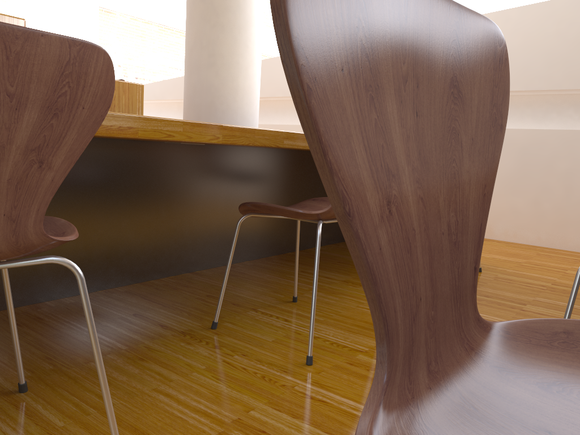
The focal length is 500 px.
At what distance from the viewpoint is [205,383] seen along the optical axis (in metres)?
1.18

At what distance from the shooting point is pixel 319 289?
6.68ft

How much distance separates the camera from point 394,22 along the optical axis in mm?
352

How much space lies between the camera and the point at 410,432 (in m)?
0.31

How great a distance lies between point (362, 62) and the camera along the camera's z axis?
31cm

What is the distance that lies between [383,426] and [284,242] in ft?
7.86

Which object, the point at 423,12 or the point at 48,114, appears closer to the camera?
the point at 423,12

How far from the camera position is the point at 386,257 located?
1.06ft

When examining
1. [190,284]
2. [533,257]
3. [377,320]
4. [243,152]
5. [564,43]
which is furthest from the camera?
[564,43]

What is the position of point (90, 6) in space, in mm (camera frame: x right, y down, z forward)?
(-2610, -2766, 6586)

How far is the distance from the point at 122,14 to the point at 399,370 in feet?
22.8

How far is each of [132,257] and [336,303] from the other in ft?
2.63

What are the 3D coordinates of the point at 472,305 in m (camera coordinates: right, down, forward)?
(0.16, 0.08, 0.45)

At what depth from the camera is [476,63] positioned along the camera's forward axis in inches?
18.7

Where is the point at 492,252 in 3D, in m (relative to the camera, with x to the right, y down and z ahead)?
(1.25, 0.22, 3.11)

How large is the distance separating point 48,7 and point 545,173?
5.91m

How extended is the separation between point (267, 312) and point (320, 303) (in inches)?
9.5

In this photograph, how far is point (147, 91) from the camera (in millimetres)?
5962

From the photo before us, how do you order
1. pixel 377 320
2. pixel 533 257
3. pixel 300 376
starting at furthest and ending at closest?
1. pixel 533 257
2. pixel 300 376
3. pixel 377 320

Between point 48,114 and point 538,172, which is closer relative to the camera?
point 48,114

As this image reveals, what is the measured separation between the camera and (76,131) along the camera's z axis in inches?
29.6

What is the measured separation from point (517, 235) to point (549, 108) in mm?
925

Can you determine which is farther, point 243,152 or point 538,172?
point 538,172
